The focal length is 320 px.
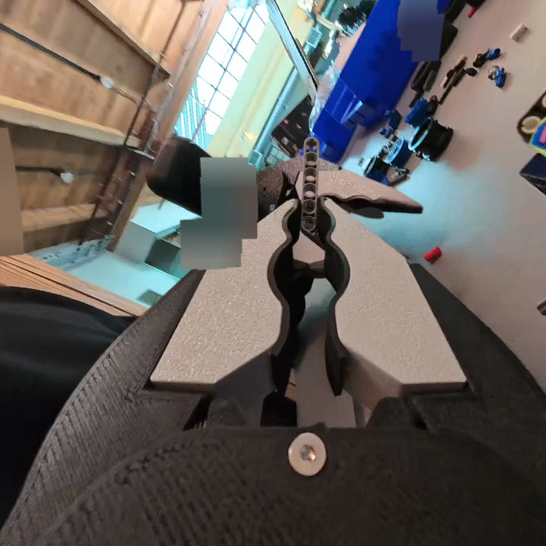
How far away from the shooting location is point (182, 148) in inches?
8.55

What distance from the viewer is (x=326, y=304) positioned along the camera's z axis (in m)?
0.358

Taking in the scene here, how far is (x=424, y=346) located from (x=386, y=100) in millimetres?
514

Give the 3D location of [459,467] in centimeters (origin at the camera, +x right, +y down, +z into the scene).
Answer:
(2.9, 2.9, 5.0)

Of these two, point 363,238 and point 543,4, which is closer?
point 363,238

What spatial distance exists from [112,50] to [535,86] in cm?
499.0

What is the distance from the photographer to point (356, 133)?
0.739m

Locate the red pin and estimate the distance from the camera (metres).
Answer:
[432,253], 0.180 metres

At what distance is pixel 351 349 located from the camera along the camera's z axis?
0.234 feet

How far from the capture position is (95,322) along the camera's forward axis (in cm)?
30.9

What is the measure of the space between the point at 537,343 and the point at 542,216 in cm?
5.4

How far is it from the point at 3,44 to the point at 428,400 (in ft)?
13.286

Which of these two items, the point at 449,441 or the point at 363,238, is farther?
the point at 363,238

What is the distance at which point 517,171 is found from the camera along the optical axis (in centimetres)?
14.2

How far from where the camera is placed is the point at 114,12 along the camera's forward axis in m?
3.532

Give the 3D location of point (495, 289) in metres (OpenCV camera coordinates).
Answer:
(0.097, 0.007, 0.130)

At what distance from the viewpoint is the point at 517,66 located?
177 millimetres

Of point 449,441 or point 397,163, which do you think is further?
point 397,163
